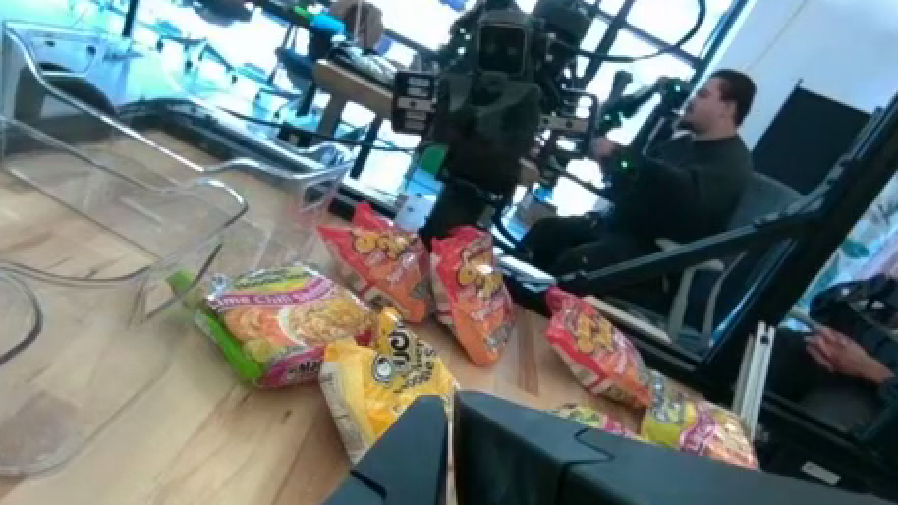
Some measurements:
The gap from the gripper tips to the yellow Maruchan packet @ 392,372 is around 262 mm.
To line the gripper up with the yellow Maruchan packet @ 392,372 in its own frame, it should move 8 mm left and 103 mm down.
